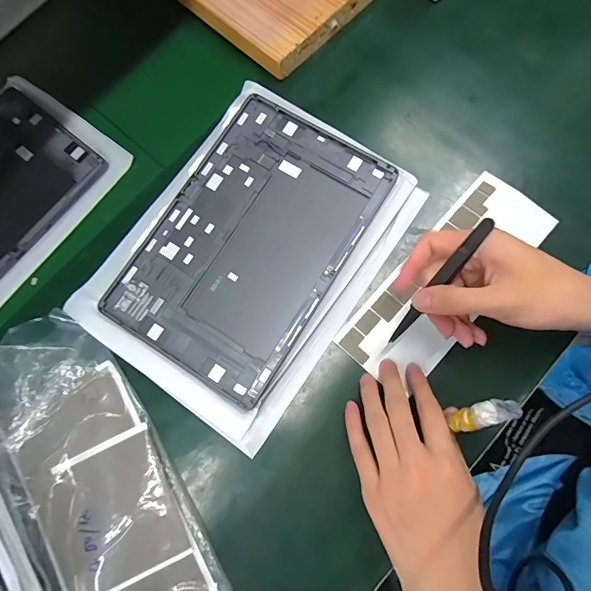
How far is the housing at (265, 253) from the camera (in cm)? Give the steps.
Opposite edges: (324, 130), (172, 360)
Actual size ~ 25.4 cm
Size in pixels = sqrt((324 - 172)**2 + (360 - 130)**2) = 276 px
Focal length ~ 400 px
Distance from the camera = focal length * actual size / size in pixels = 400 * 25.4 / 276 = 36.8 cm
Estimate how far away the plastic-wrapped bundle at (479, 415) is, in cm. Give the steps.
Opposite edges: (447, 423), (520, 405)
Actual size ~ 5.3 cm
Size in pixels = sqrt((520 - 447)**2 + (423 - 405)**2) = 75 px
Distance from the camera = focal length * actual size / size in pixels = 400 * 5.3 / 75 = 28.3 cm
